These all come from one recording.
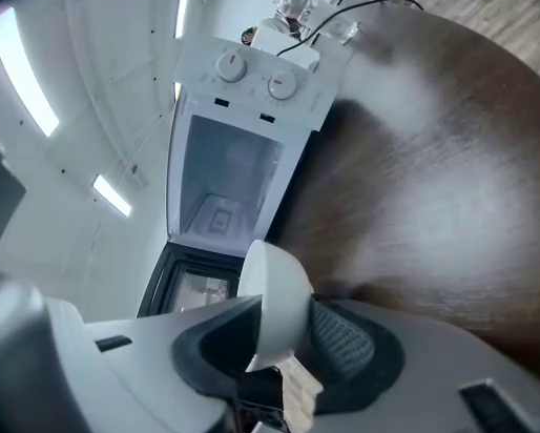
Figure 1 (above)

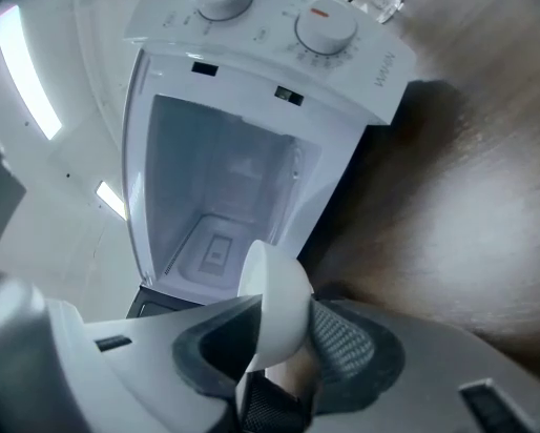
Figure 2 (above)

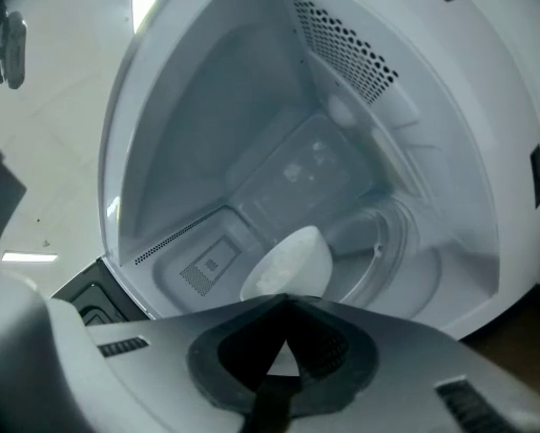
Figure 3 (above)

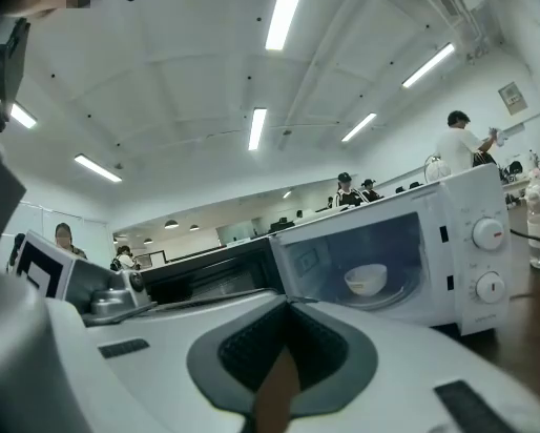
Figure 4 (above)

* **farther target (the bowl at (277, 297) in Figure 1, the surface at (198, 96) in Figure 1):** surface at (198, 96) in Figure 1
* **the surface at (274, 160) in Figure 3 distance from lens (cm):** 30
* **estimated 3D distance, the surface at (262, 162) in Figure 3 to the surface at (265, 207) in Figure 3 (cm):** 10
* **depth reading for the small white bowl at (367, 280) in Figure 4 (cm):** 27
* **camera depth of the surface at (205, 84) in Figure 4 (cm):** 213
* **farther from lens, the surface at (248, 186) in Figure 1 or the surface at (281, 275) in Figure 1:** surface at (248, 186) in Figure 1
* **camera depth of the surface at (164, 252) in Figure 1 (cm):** 33
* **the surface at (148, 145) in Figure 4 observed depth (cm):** 296
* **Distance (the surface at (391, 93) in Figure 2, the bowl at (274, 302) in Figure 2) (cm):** 18
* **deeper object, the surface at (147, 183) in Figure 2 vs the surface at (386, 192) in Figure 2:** surface at (147, 183) in Figure 2
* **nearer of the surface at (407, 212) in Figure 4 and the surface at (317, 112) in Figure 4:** surface at (407, 212) in Figure 4
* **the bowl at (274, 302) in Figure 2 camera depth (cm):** 10
